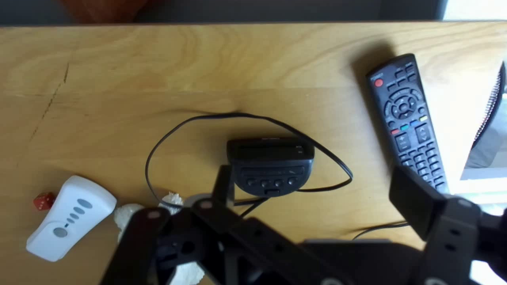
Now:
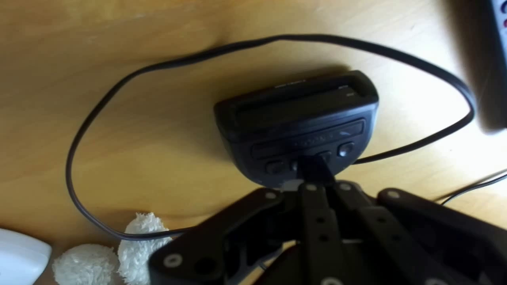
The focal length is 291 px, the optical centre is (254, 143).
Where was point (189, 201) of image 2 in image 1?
[200, 192]
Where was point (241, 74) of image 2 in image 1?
[245, 127]
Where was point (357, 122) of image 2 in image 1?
[299, 168]
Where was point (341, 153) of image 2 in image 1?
[289, 183]
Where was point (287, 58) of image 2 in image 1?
[272, 124]
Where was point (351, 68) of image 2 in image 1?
[308, 136]
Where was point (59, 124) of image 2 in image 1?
[145, 134]
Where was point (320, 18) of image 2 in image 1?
[293, 108]
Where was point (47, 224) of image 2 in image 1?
[119, 186]
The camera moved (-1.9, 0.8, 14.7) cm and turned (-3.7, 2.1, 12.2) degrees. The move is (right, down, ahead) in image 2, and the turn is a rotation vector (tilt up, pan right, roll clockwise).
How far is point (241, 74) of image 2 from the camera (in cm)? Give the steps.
Match in image 1: (245, 127)
Lens distortion: small
With the camera's turn undone = (245, 127) rotated by (3.7, -2.1, -12.2) degrees = (229, 112)
Disparity in y = 112 - 74 = 38 px
Pixels from centre = 112 - 143 = -31 px
Depth = (focal length * move down - pixels from centre * move ahead) / disparity = (291 * 0.8 - (-31) * 14.7) / 38 = (232.8 - (-455.7)) / 38 = 688.5 / 38 = 18.1 cm
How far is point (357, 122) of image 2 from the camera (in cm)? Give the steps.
Match in image 1: (299, 168)
Lens distortion: small
With the camera's turn undone = (299, 168) rotated by (3.7, -2.1, -12.2) degrees = (290, 140)
Disparity in x = 290 - 357 = -67 px
Pixels from centre = 290 - 254 = 36 px
Depth = (focal length * move right - pixels from centre * move ahead) / disparity = (291 * (-1.9) - 36 * 14.7) / (-67) = (-552.9 - 529.2) / (-67) = -1082.1 / (-67) = 16.2 cm
